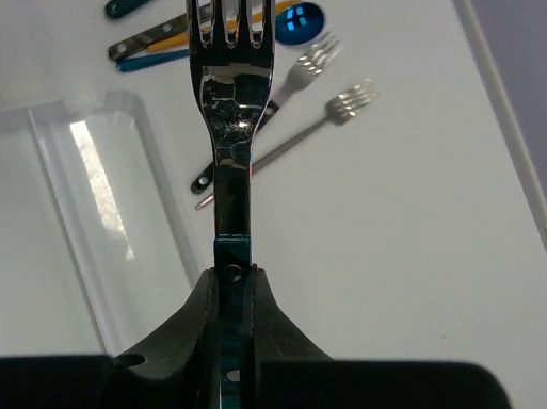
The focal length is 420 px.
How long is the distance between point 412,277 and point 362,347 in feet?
0.309

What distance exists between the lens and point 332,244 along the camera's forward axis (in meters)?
0.411

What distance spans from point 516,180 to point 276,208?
332 mm

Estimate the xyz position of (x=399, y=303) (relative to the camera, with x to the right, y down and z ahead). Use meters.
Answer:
(0.127, 0.100, 0.428)

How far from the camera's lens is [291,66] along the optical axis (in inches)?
17.23

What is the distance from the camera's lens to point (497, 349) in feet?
1.531

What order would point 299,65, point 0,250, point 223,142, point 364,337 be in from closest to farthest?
point 223,142
point 0,250
point 364,337
point 299,65

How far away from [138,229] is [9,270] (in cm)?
9.7

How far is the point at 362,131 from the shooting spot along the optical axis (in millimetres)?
456

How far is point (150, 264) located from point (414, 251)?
27.2cm

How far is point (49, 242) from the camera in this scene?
31.0cm

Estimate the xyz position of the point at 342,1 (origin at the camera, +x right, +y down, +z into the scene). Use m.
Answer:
(0.078, -0.228, 0.486)

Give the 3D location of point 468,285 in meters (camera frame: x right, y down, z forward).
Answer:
(0.214, 0.090, 0.469)

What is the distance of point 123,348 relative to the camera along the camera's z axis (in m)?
0.310

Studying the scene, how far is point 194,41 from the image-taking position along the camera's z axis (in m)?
0.118

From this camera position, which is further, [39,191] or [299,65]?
[299,65]

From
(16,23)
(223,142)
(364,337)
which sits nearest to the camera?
(223,142)

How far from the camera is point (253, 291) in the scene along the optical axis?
0.115m

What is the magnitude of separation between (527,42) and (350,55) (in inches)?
8.56

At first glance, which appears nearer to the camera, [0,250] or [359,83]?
[0,250]

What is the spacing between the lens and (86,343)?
0.305 meters

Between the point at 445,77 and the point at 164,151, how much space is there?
0.359 m

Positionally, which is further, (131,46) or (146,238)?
(131,46)
